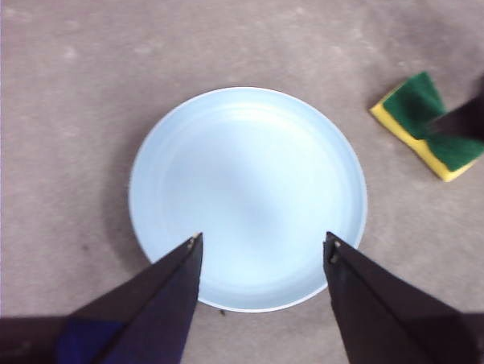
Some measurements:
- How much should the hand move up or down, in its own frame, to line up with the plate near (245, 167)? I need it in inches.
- down: 1.7 inches
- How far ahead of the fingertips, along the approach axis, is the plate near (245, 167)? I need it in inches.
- 8.0 inches
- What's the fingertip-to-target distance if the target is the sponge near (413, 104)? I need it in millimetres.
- 280 millimetres
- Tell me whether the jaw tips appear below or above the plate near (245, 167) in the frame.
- below
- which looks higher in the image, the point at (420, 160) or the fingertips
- the point at (420, 160)
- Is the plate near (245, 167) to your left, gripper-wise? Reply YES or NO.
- YES
